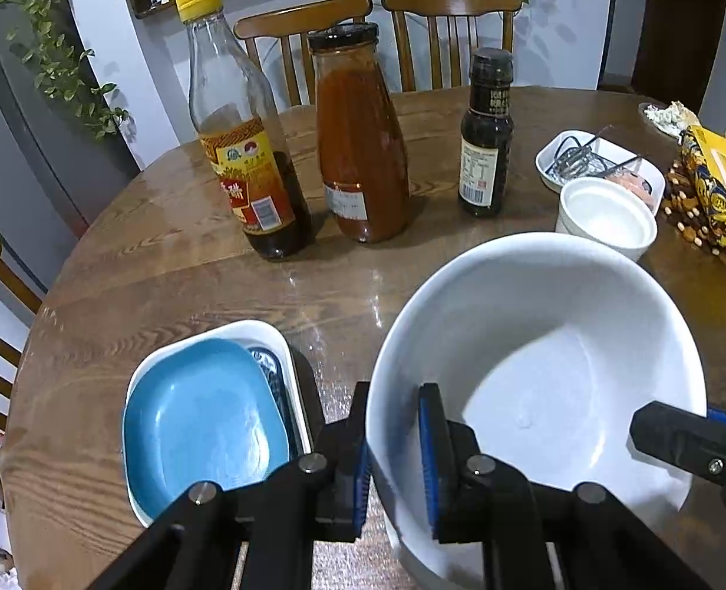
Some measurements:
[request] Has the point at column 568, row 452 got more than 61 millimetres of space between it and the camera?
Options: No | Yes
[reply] Yes
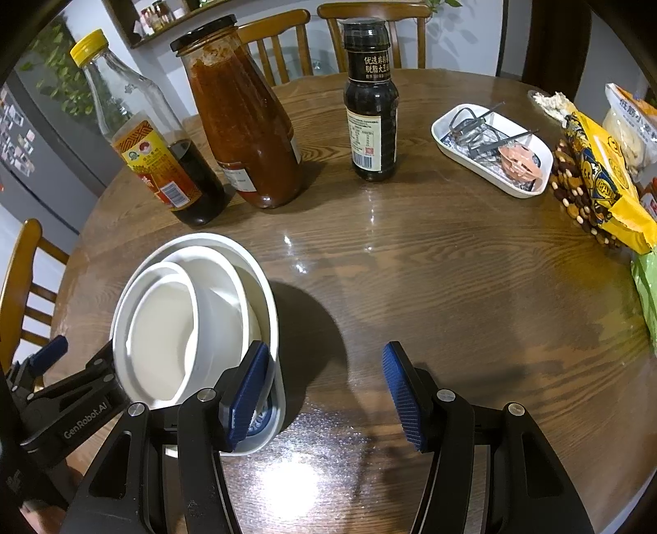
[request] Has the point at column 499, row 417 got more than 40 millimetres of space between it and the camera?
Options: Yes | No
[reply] Yes
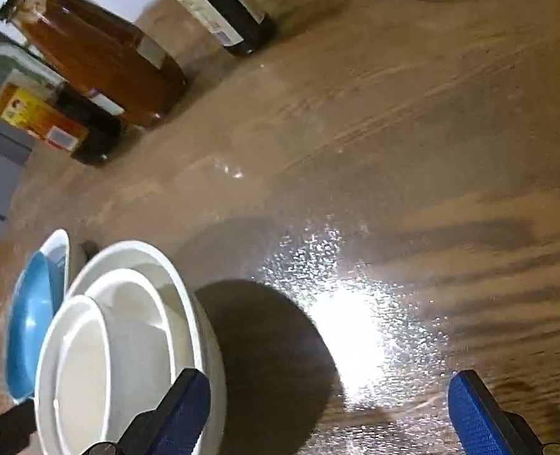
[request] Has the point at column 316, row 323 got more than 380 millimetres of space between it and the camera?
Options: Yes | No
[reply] No
